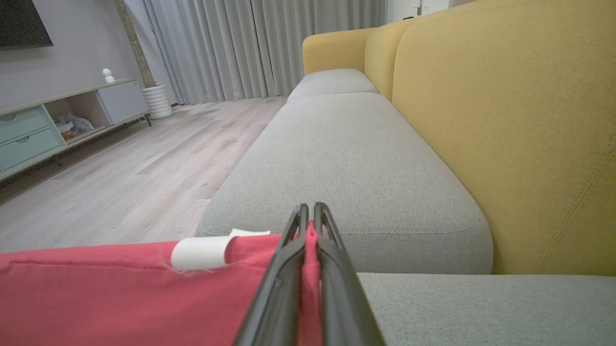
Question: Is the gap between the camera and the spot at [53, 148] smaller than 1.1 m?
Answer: No.

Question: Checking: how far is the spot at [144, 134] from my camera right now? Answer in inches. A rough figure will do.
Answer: 91

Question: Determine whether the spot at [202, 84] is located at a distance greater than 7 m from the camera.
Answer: No.

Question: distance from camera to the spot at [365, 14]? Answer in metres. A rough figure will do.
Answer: 2.79

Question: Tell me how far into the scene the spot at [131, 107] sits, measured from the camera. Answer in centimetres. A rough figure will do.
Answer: 229

